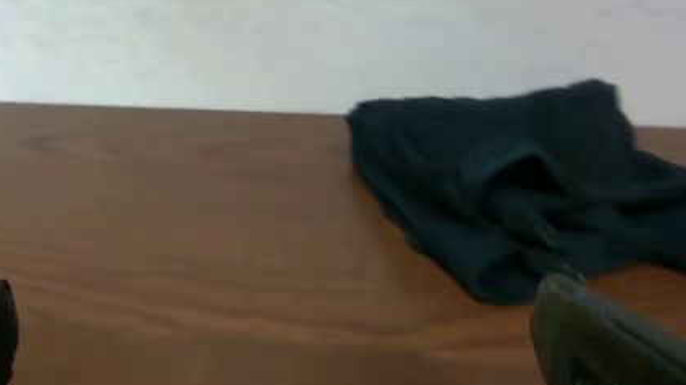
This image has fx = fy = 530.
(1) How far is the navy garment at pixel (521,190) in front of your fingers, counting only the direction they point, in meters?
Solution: 0.25
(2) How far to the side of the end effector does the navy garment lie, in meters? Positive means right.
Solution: +0.18
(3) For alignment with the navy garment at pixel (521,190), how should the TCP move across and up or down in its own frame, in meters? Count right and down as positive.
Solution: (+0.18, +0.13)
